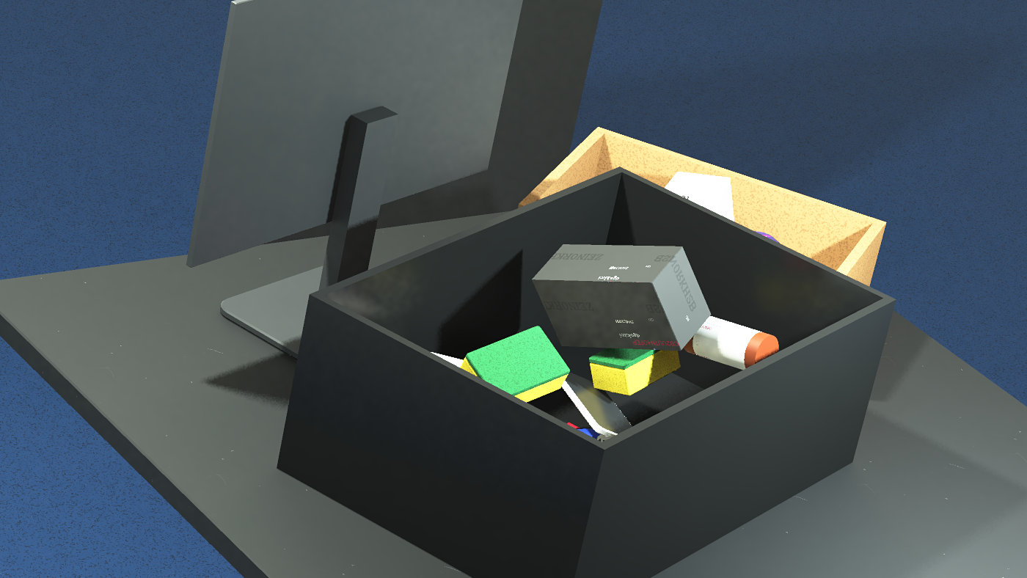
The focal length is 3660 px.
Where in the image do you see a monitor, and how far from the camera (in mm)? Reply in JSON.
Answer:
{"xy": [340, 130], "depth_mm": 4265}

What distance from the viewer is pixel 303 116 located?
4196mm

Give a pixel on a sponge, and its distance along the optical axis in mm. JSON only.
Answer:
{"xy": [631, 368], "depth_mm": 4208}

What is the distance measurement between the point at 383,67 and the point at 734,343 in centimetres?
52.8

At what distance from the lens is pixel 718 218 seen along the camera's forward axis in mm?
4354

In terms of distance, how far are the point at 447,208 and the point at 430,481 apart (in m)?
1.902

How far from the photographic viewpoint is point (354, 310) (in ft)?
13.259

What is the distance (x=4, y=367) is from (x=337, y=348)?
77.35 inches

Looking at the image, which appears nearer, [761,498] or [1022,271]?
[761,498]

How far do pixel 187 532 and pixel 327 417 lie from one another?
1529 millimetres

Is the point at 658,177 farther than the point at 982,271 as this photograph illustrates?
No

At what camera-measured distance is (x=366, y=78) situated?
4260 mm

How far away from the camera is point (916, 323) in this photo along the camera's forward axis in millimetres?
6628

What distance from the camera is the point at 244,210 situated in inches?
164.80

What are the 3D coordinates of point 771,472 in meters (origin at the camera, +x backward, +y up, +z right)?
(-4.160, -0.209, 0.293)

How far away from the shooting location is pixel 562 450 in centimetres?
381.9

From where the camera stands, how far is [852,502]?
4.256m

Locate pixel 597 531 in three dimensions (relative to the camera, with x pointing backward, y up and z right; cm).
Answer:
(-385.2, -25.5, 8.8)
